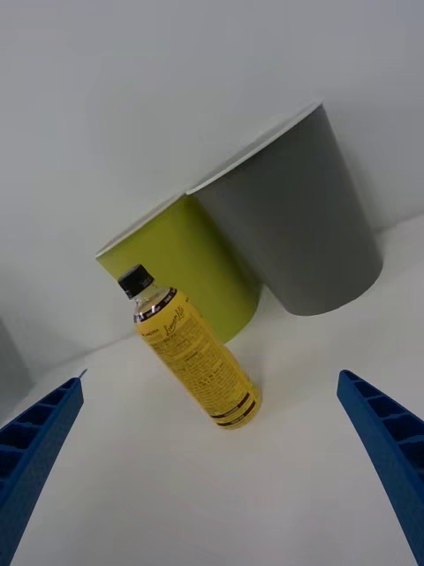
Q: Calculate the distance from the yellow bottle at (195, 358) to point (333, 489).
A: 6.4 in
Q: Compute the depth of the yellow bottle at (195, 358) in camera coordinates.
A: 13.8 in
Q: Is point (281, 99) at a shallower depth than point (333, 489)?
A: Nope
Q: Can you estimate how far point (233, 313) is from point (379, 315)?
A: 8.7 in
Q: What's the length of the vector from point (78, 357) to point (395, 263)?
A: 33.4 in
